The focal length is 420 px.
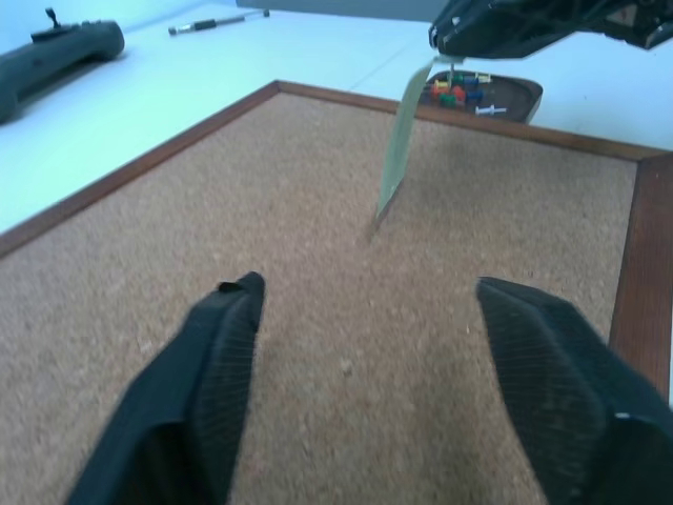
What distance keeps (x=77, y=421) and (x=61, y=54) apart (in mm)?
420

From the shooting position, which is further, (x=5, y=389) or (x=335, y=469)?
(x=5, y=389)

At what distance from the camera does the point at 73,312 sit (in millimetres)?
172

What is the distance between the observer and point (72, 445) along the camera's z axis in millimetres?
130

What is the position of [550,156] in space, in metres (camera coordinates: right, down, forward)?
(0.128, -0.059, 0.244)

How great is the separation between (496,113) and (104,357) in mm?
284

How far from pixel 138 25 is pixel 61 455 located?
0.649 m

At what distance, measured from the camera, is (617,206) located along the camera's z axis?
20.6 cm

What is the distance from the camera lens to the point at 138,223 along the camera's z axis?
0.217m

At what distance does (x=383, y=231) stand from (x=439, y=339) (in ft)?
0.216

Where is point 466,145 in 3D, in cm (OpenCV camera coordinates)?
(8.2, -6.9, 25.9)

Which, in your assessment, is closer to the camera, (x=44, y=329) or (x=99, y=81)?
(x=44, y=329)

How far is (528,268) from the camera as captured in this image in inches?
6.97

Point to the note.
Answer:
(401,136)

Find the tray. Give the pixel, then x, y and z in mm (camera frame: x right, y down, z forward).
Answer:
[494, 95], at (123, -124, 318)

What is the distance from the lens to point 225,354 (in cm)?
7.6

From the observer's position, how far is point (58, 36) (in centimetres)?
42.8

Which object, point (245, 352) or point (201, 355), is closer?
point (201, 355)

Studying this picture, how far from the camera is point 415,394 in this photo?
137 mm
